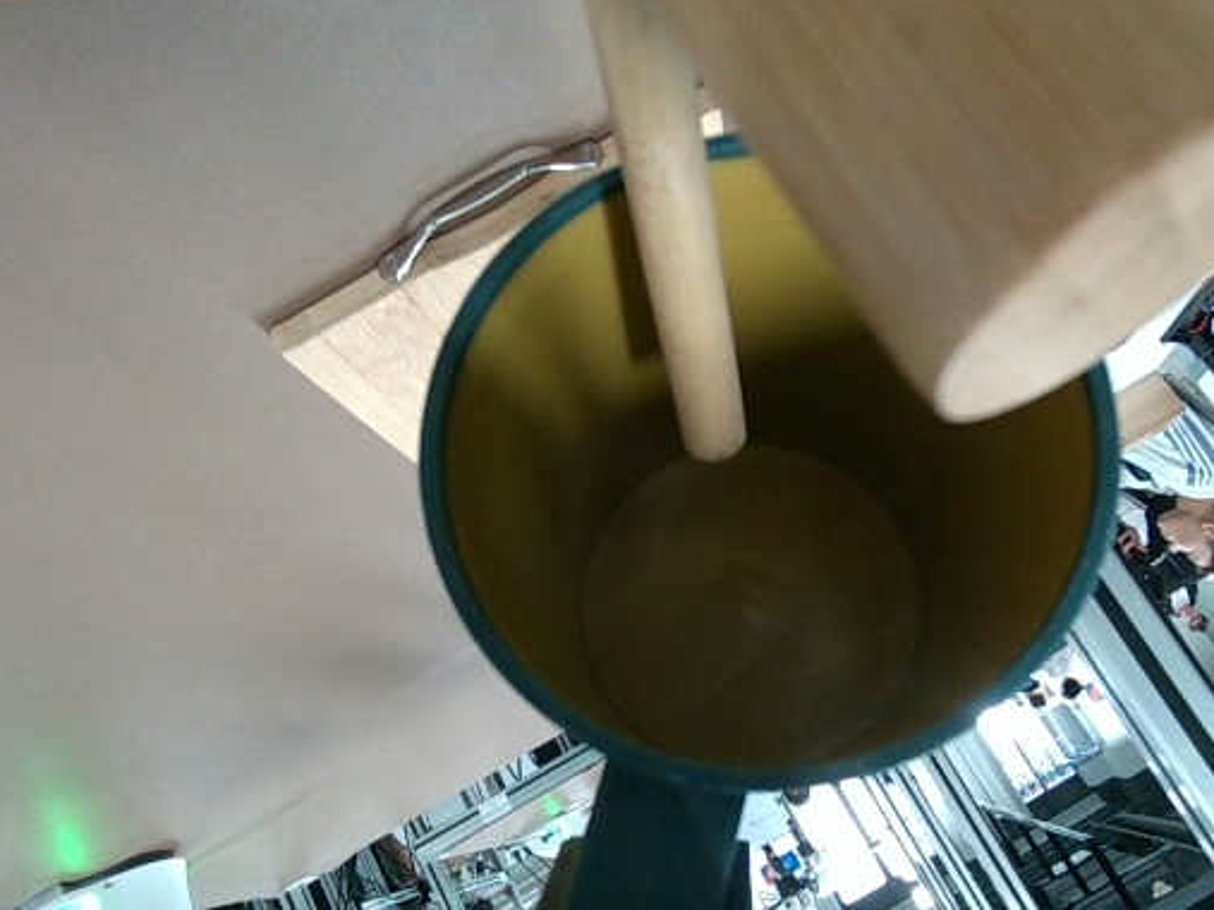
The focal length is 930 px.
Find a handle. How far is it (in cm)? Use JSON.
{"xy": [647, 73], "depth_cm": 9.8}
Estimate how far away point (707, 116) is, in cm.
20.3
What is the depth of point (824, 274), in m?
0.14
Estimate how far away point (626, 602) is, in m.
0.19
